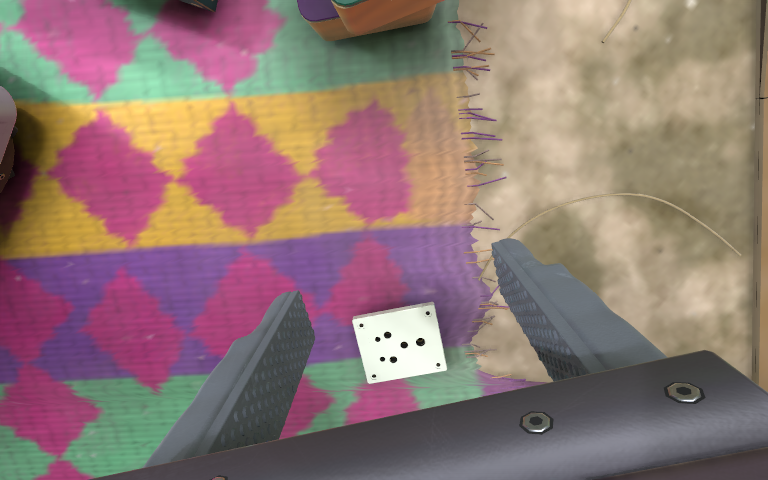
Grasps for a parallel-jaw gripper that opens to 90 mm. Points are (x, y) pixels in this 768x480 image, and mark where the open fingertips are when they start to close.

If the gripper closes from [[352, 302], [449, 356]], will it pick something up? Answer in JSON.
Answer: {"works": true}

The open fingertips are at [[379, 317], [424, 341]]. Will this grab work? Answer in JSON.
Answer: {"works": false, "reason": "too_narrow"}

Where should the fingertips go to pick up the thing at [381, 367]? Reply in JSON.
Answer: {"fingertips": [[348, 341], [452, 322]]}

